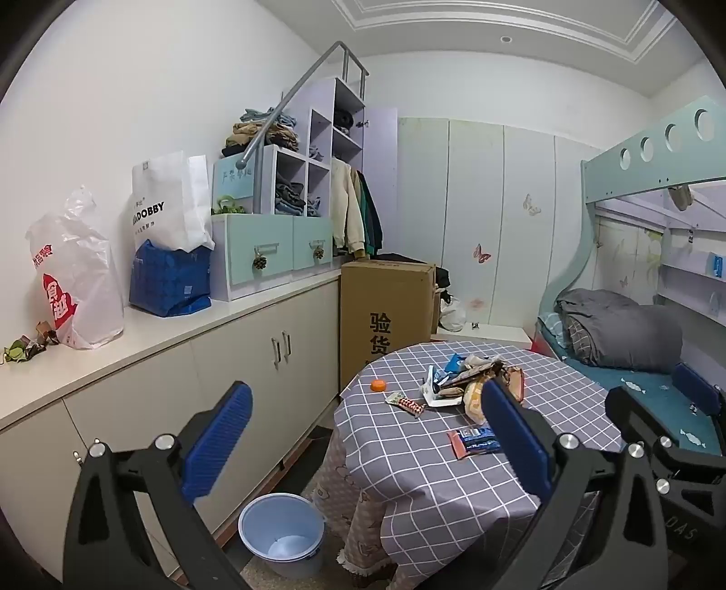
Query: Please tell me the depth of the surface at (441, 108) as seen from the camera.
Result: 1.65 metres
Query: Estimate the distance that separates the surface at (385, 278) and the surface at (471, 288).
Result: 0.87 metres
Query: camera to the surface at (411, 133) distance pls
Result: 1.76 metres
Query: Measure the straight-line distance from the surface at (441, 108) to the surface at (445, 441).
Result: 2.14 metres
Query: Is the surface at (445, 441) nearer than 0.2 metres to the camera or not?
Result: no
Query: Along the viewing direction, how far away is the surface at (471, 288)?
Result: 1.89 metres
Query: Looking at this photo, what's the depth of the surface at (533, 105)?
Result: 1.41 metres
Query: The surface at (385, 278) vs the surface at (218, 284): is the first one farther from the camera?
Result: yes
